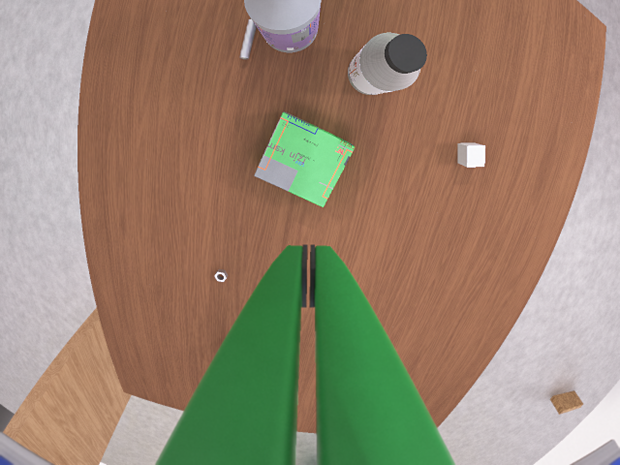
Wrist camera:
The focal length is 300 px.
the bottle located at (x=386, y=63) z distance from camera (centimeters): 20.3
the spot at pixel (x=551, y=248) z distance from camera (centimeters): 41.2
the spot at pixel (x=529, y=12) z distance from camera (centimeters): 26.4
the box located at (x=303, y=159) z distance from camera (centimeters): 32.4
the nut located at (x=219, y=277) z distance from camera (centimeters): 42.3
